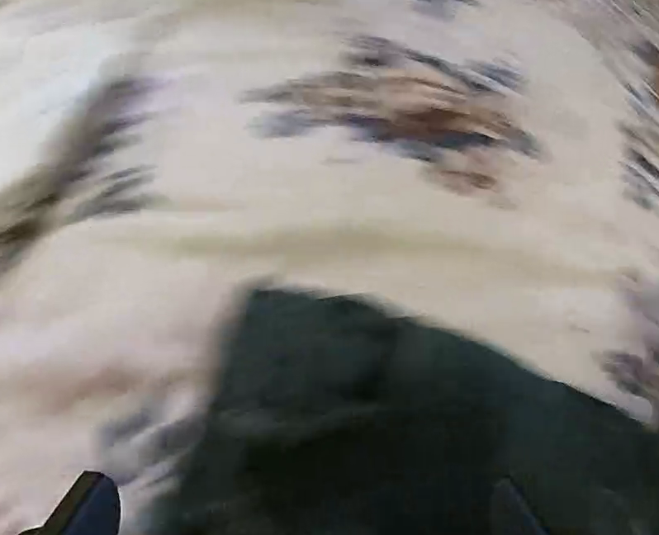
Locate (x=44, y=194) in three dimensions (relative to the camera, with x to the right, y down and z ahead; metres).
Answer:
(-0.166, -0.047, 0.261)

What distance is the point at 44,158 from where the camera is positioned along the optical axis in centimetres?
27.4

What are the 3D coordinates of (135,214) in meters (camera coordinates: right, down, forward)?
(-0.106, -0.031, 0.263)

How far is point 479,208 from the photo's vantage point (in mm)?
309

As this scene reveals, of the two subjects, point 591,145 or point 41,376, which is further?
point 591,145

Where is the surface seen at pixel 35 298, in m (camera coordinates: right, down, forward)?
(-0.147, 0.012, 0.222)

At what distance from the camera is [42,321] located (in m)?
0.217

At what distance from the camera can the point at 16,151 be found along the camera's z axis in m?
0.272

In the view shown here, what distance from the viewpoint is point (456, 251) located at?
289 millimetres

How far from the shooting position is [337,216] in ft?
0.937

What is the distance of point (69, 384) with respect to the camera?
0.206m

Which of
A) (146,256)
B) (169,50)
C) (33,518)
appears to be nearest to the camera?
(33,518)

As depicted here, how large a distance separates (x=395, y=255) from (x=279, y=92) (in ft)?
0.482

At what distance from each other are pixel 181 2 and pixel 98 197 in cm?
22.7

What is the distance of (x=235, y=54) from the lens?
353 mm

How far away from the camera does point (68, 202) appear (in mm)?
261

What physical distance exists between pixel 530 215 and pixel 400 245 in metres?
0.101

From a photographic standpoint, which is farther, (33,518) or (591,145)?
(591,145)

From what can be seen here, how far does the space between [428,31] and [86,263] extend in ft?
1.113

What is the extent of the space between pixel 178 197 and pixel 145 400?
0.385 ft

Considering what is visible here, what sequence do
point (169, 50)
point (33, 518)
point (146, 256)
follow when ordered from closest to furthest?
point (33, 518) → point (146, 256) → point (169, 50)

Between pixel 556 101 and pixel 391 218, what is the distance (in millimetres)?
220

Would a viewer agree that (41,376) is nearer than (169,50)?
Yes
